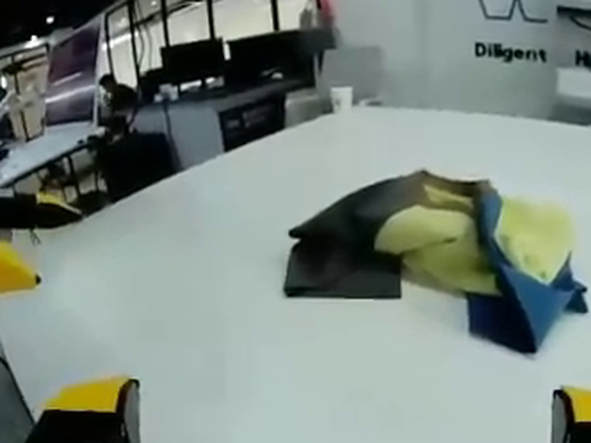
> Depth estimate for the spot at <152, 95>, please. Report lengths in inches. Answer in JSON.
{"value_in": 105.4}
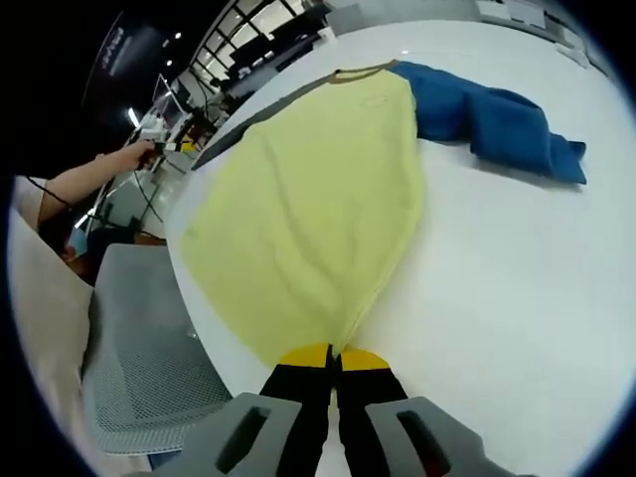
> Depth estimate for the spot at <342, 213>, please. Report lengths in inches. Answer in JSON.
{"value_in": 6.0}
